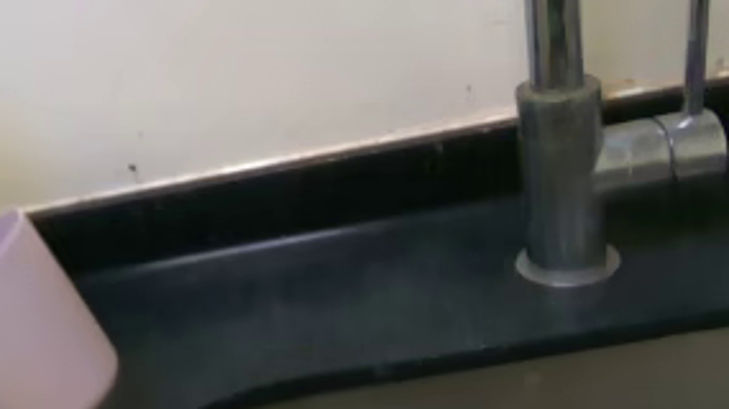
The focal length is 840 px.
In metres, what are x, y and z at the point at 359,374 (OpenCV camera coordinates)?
(-0.003, 0.076, 0.376)

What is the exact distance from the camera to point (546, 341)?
1.240ft

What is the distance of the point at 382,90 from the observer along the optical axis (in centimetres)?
48.1

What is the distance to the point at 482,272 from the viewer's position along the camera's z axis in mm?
434

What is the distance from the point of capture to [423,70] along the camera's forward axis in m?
0.479

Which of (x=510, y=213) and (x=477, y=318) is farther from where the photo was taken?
(x=510, y=213)

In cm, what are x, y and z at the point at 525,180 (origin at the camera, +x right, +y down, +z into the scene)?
(7.3, -1.1, 40.5)

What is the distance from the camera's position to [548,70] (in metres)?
0.385

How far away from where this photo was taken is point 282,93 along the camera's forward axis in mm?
476

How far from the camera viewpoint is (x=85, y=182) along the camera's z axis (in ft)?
1.586

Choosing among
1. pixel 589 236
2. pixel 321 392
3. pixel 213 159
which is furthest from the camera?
pixel 213 159

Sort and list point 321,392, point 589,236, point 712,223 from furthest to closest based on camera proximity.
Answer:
point 712,223
point 589,236
point 321,392

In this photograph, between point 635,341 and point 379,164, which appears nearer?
point 635,341

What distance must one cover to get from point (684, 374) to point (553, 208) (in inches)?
3.57

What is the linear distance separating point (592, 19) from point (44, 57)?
0.303 meters

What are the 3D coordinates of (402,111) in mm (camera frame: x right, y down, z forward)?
(20, -53, 486)

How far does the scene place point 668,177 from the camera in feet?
1.290

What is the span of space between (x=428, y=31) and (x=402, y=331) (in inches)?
6.70

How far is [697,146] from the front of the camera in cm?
38.9

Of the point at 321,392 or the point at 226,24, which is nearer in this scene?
the point at 321,392

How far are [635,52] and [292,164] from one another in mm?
200

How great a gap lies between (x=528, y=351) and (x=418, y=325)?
0.052 meters

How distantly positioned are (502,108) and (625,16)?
0.081 meters
